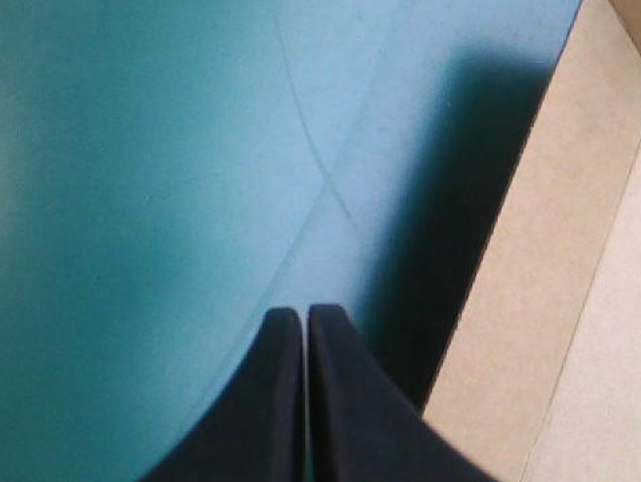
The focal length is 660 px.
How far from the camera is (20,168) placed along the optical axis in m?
0.254

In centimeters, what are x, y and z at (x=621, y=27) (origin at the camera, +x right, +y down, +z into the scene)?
(13.2, -9.4, 29.0)

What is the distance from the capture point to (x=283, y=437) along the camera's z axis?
7.9cm

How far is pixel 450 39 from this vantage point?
11.72 inches

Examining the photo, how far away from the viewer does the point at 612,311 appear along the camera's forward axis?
32.6 cm

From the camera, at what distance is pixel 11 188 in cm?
25.3

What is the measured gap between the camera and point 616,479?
13.07 inches

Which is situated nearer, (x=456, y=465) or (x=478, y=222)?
(x=456, y=465)

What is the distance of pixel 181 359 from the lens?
274mm

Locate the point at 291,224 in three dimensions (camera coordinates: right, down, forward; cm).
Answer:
(-1.3, -0.7, 28.3)

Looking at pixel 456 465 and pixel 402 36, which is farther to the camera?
pixel 402 36

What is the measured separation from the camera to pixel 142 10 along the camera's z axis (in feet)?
0.860

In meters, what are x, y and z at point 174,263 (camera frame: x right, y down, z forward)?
(-0.060, 0.009, 0.271)

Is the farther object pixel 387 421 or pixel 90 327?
pixel 90 327

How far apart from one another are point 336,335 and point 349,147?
0.192 metres

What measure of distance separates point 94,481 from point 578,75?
252mm

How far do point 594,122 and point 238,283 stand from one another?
168 millimetres

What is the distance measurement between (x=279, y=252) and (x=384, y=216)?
1.97 inches

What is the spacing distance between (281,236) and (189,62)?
0.083 m

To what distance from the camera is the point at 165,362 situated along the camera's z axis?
273 mm

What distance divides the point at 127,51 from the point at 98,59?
0.039 ft
